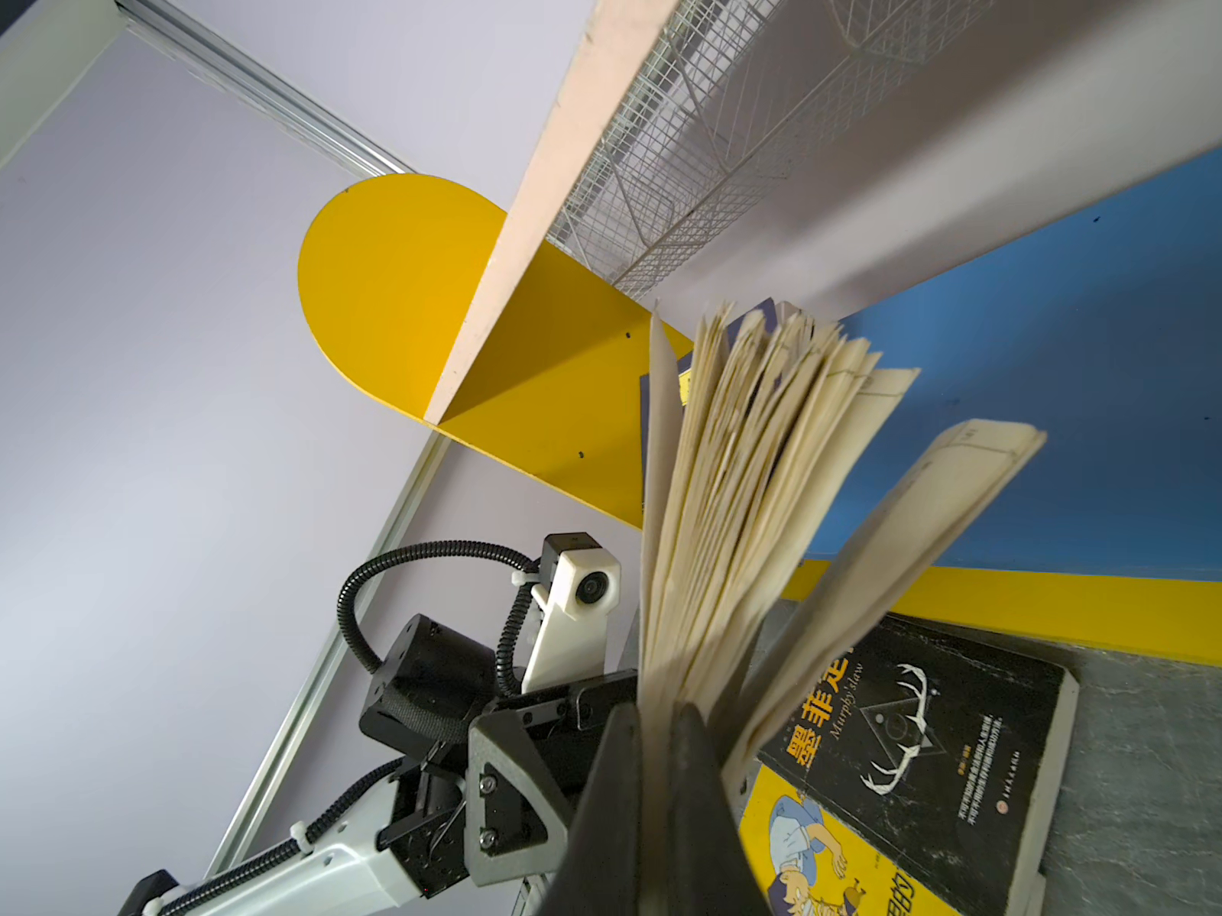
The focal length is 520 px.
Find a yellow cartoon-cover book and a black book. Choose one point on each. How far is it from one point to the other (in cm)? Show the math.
Yellow cartoon-cover book: at (822, 873), depth ≈ 37.5 cm
Black book: at (925, 742), depth ≈ 35.9 cm
Difference across the image ≈ 11.8 cm
Depth difference = 37.5 − 35.9 = 1.6 cm
Distance = √(difference across the image² + depth difference²) = √(11.8² + 1.6²) = 11.9 cm
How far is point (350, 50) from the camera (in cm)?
61.5
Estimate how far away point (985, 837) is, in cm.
30.6
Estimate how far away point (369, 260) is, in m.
0.414
